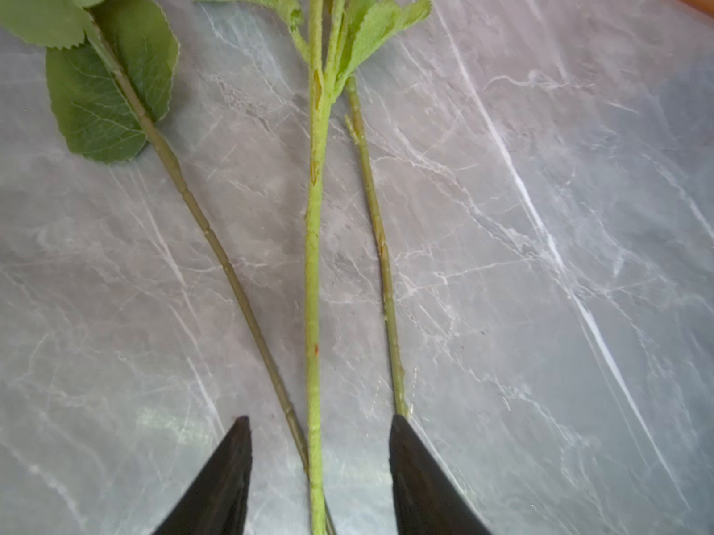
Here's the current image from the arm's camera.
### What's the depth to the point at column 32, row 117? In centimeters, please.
12.4 centimetres

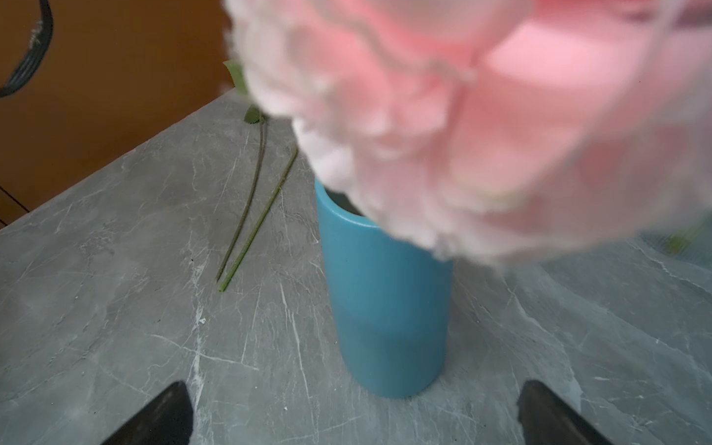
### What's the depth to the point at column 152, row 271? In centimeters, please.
42.7 centimetres

